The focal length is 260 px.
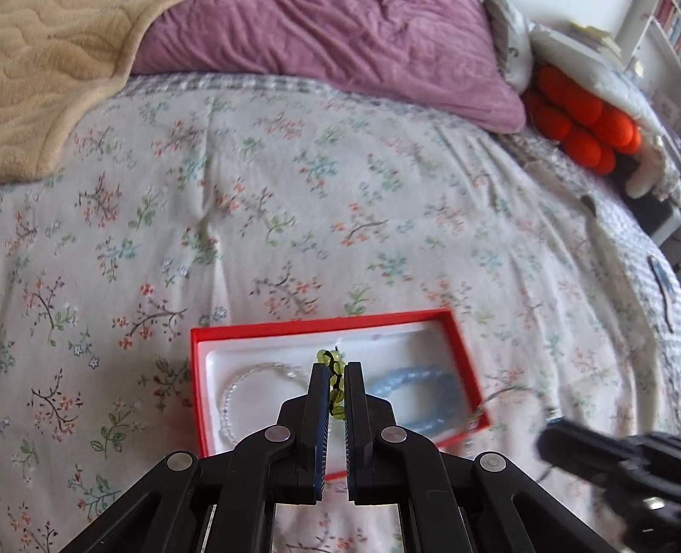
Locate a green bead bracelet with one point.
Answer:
[334,385]

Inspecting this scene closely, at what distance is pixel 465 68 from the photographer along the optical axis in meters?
0.492

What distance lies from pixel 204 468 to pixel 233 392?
106mm

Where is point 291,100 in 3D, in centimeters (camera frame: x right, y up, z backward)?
(-6.4, 24.1, -35.1)

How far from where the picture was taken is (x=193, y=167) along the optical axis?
26.6 cm

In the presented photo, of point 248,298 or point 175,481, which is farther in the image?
point 248,298

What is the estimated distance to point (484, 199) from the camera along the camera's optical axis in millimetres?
377

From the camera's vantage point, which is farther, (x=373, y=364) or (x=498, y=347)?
(x=498, y=347)

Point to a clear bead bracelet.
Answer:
[238, 391]

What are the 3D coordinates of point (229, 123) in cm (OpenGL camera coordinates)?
(-12.3, 17.8, -29.5)

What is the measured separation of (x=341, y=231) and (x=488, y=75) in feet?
1.846

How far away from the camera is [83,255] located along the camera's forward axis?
210 mm

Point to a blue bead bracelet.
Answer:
[409, 379]

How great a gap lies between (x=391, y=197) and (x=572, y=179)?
489 millimetres

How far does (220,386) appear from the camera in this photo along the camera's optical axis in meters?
0.166

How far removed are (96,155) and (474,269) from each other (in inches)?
17.33

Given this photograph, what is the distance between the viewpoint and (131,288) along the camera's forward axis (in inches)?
8.24

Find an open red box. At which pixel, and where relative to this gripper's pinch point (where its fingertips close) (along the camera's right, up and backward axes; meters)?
[319,328], offset (-0.013, 0.008, -0.065)

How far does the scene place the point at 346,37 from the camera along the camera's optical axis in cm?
41.4

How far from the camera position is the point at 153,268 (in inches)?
8.85

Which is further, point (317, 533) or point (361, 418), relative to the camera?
point (317, 533)
